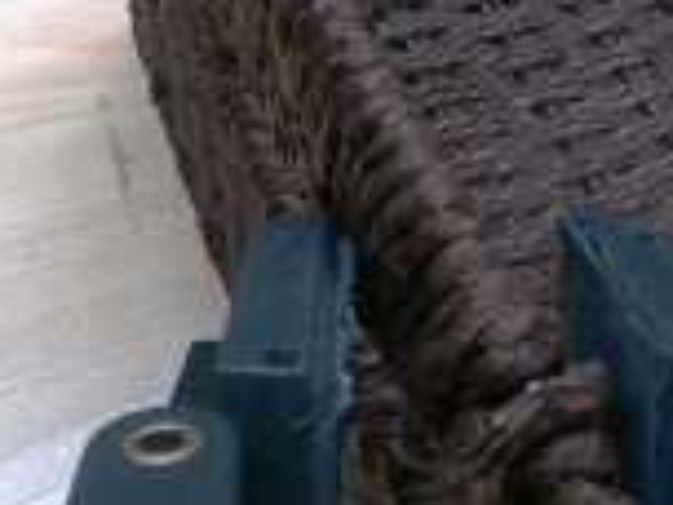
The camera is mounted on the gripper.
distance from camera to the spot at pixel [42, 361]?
about 206 mm
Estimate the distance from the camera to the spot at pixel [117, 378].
about 204 mm
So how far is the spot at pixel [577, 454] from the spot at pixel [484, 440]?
about 7 mm
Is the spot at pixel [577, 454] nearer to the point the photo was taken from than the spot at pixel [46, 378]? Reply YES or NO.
YES
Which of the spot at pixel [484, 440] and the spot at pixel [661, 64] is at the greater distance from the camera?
the spot at pixel [661, 64]
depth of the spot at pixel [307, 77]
about 99 mm
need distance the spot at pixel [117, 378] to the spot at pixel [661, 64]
about 149 mm
